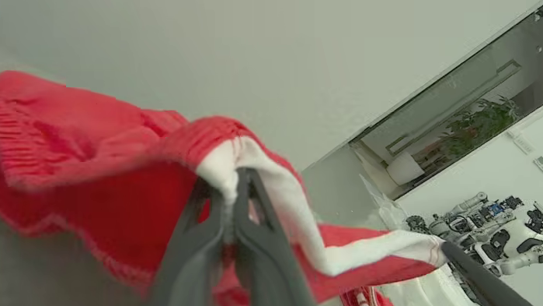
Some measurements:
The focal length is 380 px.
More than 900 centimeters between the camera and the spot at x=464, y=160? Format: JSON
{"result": false}
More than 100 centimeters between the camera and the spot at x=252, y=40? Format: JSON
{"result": false}
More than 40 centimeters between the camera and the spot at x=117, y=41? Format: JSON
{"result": true}
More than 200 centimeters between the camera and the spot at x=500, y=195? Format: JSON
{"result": true}
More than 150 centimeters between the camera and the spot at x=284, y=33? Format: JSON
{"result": false}
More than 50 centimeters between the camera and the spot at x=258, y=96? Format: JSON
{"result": true}
